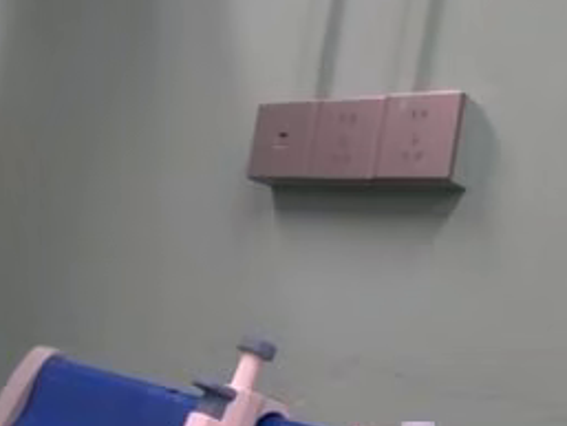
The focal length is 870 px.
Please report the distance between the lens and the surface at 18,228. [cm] Estimated at 129.8 centimetres.
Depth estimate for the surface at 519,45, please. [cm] Its depth is about 81.8 centimetres.
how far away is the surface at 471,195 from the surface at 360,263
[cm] They're about 13.6 centimetres apart.
